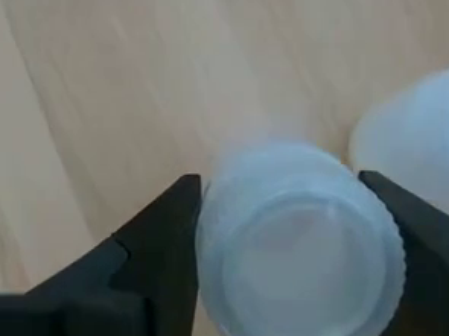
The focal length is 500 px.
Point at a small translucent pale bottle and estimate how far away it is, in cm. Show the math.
Location: (297, 250)
Opposite edges: (197, 255), (404, 255)
Size in pixels = 404 - 197 = 207 px
Actual size ≈ 3.3 cm
Depth = focal length * actual size / size in pixels = 500 * 3.3 / 207 = 8.0 cm
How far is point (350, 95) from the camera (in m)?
0.150
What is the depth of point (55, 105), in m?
0.145
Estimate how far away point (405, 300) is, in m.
0.077
